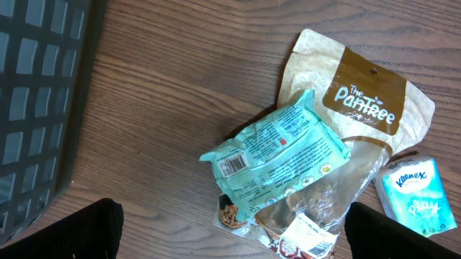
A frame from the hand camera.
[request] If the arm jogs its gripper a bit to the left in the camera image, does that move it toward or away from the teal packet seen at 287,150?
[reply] Away from
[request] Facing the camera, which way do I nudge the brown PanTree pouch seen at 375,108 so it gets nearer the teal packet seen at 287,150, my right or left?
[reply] Right
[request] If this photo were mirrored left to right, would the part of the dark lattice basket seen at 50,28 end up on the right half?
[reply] Yes
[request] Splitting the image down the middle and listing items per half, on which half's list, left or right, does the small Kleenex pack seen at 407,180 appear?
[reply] Right
